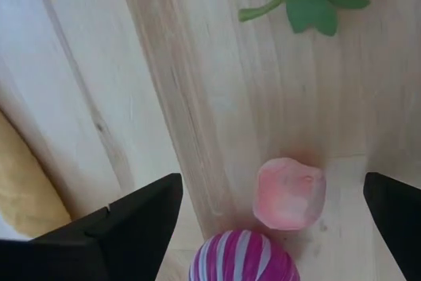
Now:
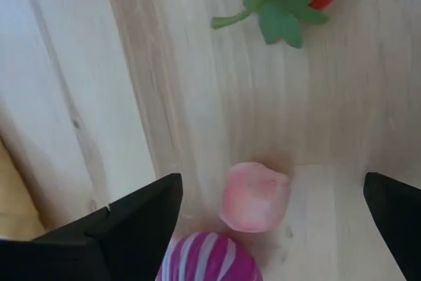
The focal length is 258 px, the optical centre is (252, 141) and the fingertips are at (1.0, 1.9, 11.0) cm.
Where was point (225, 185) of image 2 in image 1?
[257, 182]
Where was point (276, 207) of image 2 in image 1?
[312, 204]
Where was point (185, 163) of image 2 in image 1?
[213, 162]
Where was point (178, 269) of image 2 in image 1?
[215, 268]
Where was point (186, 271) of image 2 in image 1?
[223, 270]
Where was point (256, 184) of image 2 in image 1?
[290, 181]
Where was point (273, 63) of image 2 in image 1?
[302, 52]
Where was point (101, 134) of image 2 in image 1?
[125, 136]
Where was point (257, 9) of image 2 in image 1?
out of view
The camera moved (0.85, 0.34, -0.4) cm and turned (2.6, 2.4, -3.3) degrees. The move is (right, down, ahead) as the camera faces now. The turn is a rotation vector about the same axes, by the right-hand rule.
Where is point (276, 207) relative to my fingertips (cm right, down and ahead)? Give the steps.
In image 1: (312, 204)
Lens distortion: small
With the camera's turn undone = (312, 204) rotated by (-2.6, -2.4, 3.3) degrees = (297, 219)
Disparity in x = 297 − 276 = 21 px
Pixels from centre = 297 − 252 = 45 px
Depth = (focal length × move right − pixels from centre × move ahead) / disparity = (258 × 0.85 − 45 × (-0.4)) / 21 = (219.3 − (-18)) / 21 = 237.3 / 21 = 11.3 cm
Right of the camera = (x − centre x) × depth / focal length = (276 − 252) × 11.3 / 258 = 1.1 cm
Down from the camera = (y − centre y) × depth / focal length = (207 − 141) × 11.3 / 258 = 2.9 cm
Offset = (right, down, depth) − fingertips = (1.1, 2.9, 11.3) − (1.0, 1.9, 11.0) = (0.1, 1.0, 0.3) cm
Between the fingers? maybe
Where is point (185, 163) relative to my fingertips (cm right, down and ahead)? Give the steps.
In image 1: (213, 162)
Lens distortion: small
With the camera's turn undone = (213, 162) rotated by (-2.6, -2.4, 3.3) degrees = (200, 171)
Disparity in x = 200 − 185 = 15 px
Pixels from centre = 200 − 252 = -52 px
Depth = (focal length × move right − pixels from centre × move ahead) / disparity = (258 × 0.85 − (-52) × (-0.4)) / 15 = (219.3 − 20.8) / 15 = 198.5 / 15 = 13.2 cm
Right of the camera = (x − centre x) × depth / focal length = (185 − 252) × 13.2 / 258 = -3.4 cm
Down from the camera = (y − centre y) × depth / focal length = (163 − 141) × 13.2 / 258 = 1.1 cm
Offset = (right, down, depth) − fingertips = (-3.4, 1.1, 13.2) − (1.0, 1.9, 11.0) = (-4.4, -0.8, 2.2) cm
Between the fingers? no
